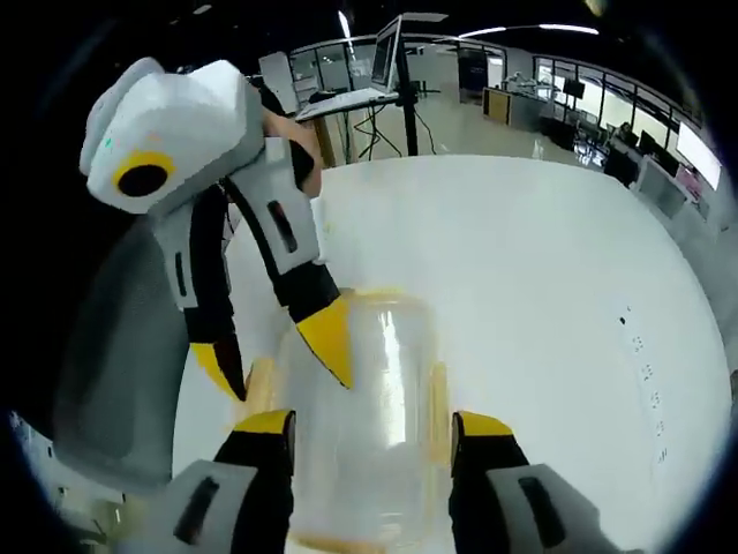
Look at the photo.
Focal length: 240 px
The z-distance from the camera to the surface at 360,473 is 16.3 cm.
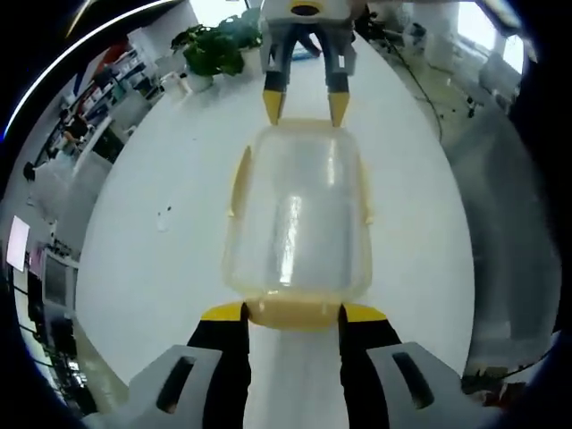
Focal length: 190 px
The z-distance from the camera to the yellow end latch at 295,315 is 11.3 cm.
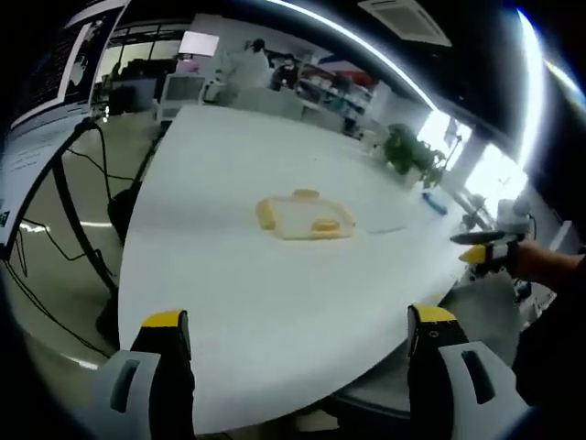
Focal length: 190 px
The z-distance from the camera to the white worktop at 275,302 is 22.9 cm.
